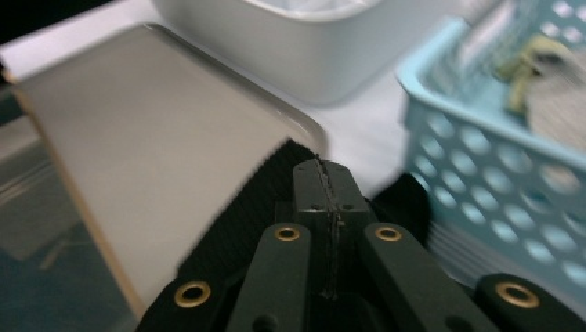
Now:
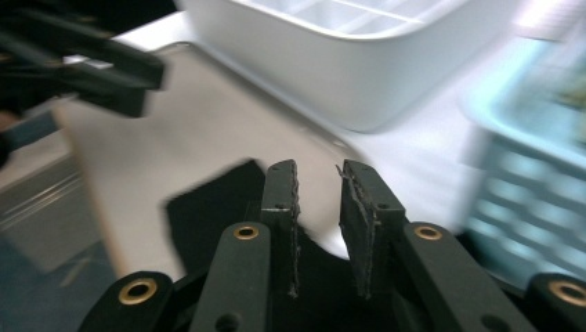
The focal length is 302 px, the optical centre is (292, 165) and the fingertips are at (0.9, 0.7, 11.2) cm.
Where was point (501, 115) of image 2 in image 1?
[428, 84]
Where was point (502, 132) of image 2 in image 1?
[428, 99]
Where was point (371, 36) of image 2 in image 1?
[321, 17]
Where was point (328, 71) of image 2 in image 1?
[286, 50]
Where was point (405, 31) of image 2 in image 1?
[351, 12]
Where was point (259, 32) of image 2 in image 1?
[221, 13]
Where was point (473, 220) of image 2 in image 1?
[411, 172]
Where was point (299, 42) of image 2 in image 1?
[258, 22]
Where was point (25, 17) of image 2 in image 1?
out of view
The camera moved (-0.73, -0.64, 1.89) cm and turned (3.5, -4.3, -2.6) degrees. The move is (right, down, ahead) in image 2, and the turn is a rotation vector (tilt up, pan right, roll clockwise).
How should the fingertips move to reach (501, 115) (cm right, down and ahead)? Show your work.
In image 1: (428, 84)
Lens distortion: small
With the camera's turn undone = (428, 84) rotated by (-3.5, 4.3, 2.6) degrees = (457, 108)
Parallax in x = 457 − 501 = -44 px
Pixels from centre = 457 − 292 = 165 px
Depth = (focal length × move right − pixels from centre × move ahead) / parallax = (302 × (-0.73) − 165 × 1.89) / (-44) = (-220.46 − 311.85) / (-44) = -532.31 / (-44) = 12.1 cm
Right of the camera = (x − centre x) × depth / focal length = (501 − 292) × 12.1 / 302 = 8.4 cm
Down from the camera = (y − centre y) × depth / focal length = (115 − 165) × 12.1 / 302 = -2.0 cm
Offset = (right, down, depth) − fingertips = (8.4, -2.0, 12.1) − (0.9, 0.7, 11.2) = (7.5, -2.7, 0.9) cm
Between the fingers? no
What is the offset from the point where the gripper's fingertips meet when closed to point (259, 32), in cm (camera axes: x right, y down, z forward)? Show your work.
In image 1: (221, 13)
Lens distortion: small
With the camera's turn undone = (221, 13) rotated by (-3.5, 4.3, 2.6) degrees = (252, 35)
Parallax in x = 252 − 259 = -7 px, too small to triangulate
Depth by eye ≈ 23.4 cm
Right of the camera = (x − centre x) × depth / focal length = (259 − 292) × 23.4 / 302 = -2.6 cm
Down from the camera = (y − centre y) × depth / focal length = (32 − 165) × 23.4 / 302 = -10.3 cm
Offset = (right, down, depth) − fingertips = (-2.6, -10.3, 23.4) − (0.9, 0.7, 11.2) = (-3.5, -11.0, 12.2) cm
Between the fingers? no
